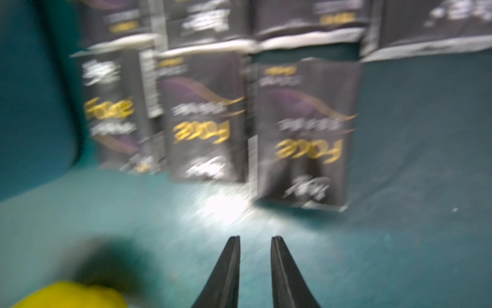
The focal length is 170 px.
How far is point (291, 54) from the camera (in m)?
0.093
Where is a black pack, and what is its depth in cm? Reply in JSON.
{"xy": [306, 92], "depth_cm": 7.6}
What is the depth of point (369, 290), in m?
0.111
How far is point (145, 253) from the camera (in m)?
0.149
